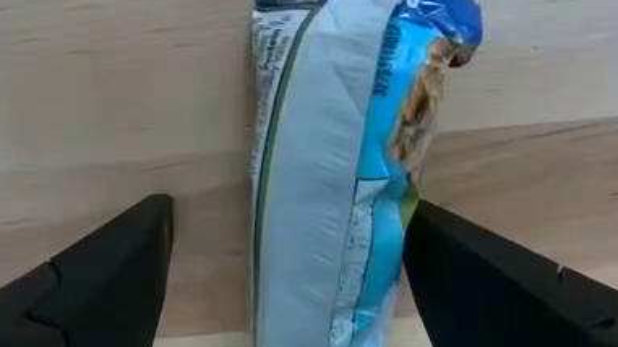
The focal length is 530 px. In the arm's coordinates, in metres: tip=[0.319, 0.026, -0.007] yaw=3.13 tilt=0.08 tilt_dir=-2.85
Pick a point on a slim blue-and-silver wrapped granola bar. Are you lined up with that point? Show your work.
Slim blue-and-silver wrapped granola bar: pixel (343, 180)
Spot straight below the gripper: (297, 226)
Error right in the image ≈ 0.001 m
Error up in the image ≈ 0.023 m
Image right, in the arm's axes = (cos(yaw), sin(yaw)) = (cos(3.13), sin(3.13)) = (-1.000, 0.012)
Image up, in the arm's axes = (-sin(yaw), cos(yaw)) = (-0.012, -1.000)
Move = error right × image right + error up × image up = 0.001 × (-1.000, 0.012) + 0.023 × (-0.012, -1.000) = (-0.001, -0.023) m
New position = tip + move = (0.319, 0.026) + (-0.001, -0.023) = (0.318, 0.003) m
Distance to move = √((-0.001)² + (-0.023)²) = 0.023 m
Lined up (within 0.02 m)? 0.023 ≥ 0.02, so no
